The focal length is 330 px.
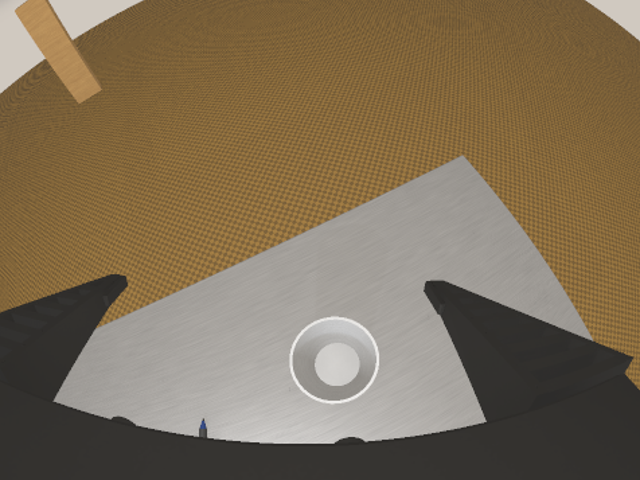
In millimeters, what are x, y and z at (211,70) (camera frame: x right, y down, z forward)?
(-719, -1123, 1890)

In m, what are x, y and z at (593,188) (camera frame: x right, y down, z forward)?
(1.434, -0.231, 1.276)

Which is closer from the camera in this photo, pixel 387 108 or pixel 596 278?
pixel 596 278

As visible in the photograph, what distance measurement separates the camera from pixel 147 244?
4.490 ft

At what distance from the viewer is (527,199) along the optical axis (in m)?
1.292

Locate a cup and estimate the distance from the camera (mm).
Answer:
[334, 359], 403 mm

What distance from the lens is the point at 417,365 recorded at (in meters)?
0.393

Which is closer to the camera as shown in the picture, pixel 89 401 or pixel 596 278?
pixel 89 401

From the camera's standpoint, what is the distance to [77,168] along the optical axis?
1650mm

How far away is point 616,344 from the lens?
3.157 ft

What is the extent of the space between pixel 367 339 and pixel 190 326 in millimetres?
262

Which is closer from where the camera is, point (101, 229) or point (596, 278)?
point (596, 278)

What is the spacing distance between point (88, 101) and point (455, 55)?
2.755 m

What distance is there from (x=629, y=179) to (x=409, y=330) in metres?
1.941

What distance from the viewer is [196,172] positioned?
1515mm

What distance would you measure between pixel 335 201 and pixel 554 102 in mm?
1557

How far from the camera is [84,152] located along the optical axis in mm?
1707

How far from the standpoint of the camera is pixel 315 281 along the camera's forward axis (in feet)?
1.489
